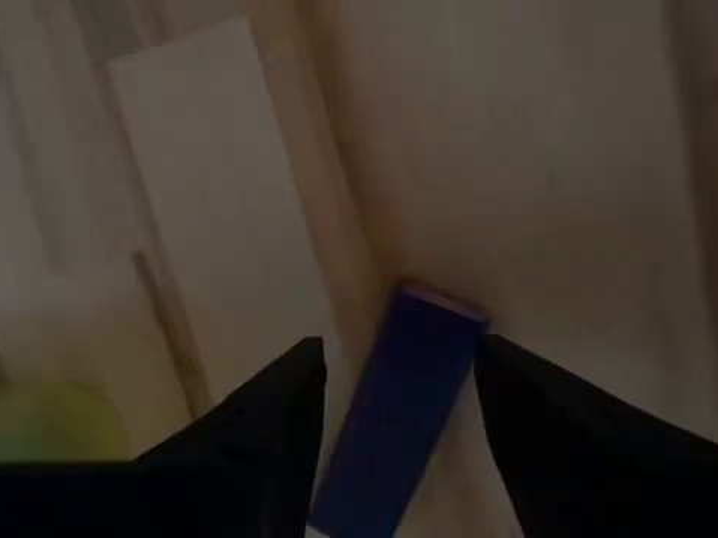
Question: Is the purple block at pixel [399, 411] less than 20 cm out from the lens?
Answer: yep

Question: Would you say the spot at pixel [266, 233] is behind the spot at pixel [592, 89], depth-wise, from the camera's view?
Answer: yep

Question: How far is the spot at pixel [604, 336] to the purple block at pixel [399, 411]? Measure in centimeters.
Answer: about 5.7 cm

